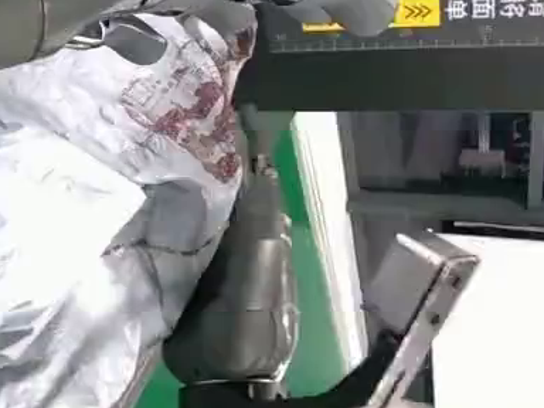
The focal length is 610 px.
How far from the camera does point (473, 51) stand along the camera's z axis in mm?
407

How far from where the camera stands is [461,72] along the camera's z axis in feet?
1.377

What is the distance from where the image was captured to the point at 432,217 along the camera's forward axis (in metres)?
3.185

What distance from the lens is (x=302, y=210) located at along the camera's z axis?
1132 mm

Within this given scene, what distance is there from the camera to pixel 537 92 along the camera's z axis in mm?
412
